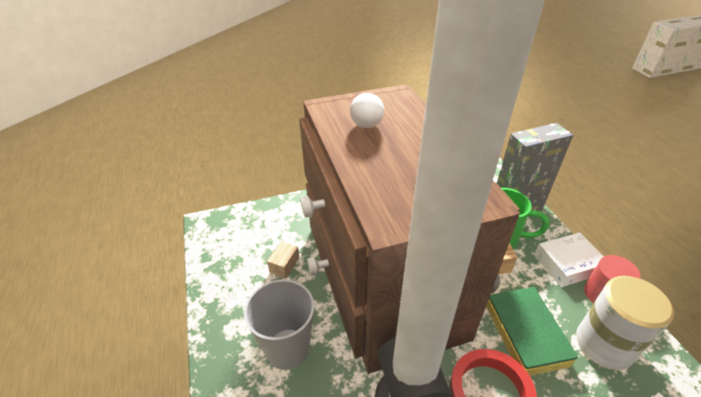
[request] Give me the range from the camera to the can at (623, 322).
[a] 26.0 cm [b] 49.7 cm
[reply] b
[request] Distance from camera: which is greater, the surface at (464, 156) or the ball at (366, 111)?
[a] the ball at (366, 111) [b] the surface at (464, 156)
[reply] a
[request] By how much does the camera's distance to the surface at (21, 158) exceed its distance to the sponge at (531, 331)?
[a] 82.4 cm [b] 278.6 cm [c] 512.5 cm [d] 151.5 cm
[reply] d
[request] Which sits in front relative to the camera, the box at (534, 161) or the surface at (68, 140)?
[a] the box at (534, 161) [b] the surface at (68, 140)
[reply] a
